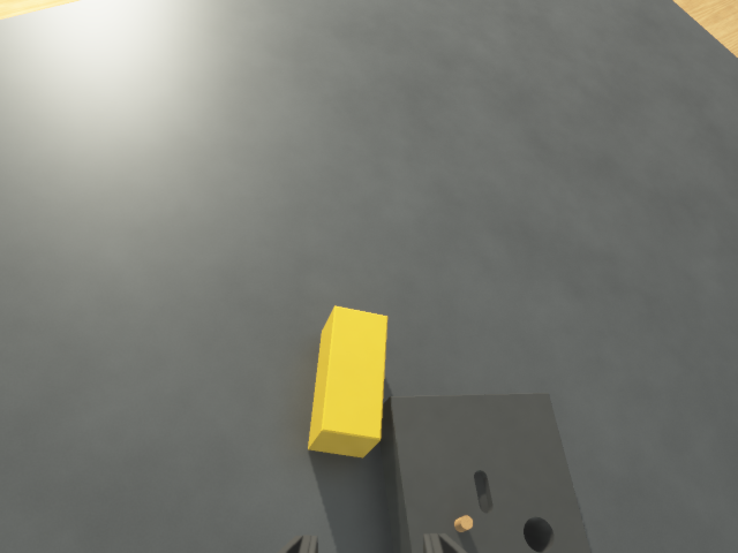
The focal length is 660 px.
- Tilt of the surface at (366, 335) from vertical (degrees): 90
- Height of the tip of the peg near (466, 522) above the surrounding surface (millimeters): 8
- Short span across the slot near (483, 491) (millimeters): 7
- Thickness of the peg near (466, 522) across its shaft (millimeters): 6
